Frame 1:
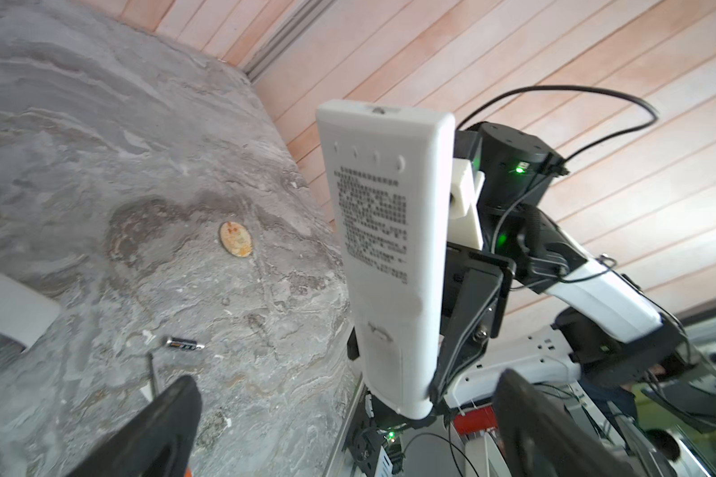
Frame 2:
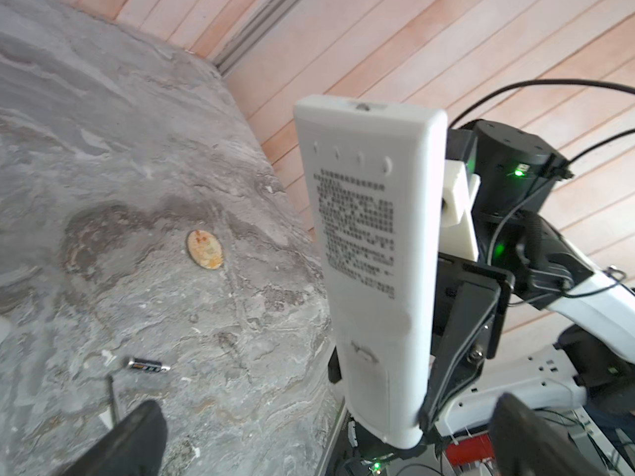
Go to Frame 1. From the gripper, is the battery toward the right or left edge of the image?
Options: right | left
left
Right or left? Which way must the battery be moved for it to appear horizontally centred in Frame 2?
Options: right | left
right
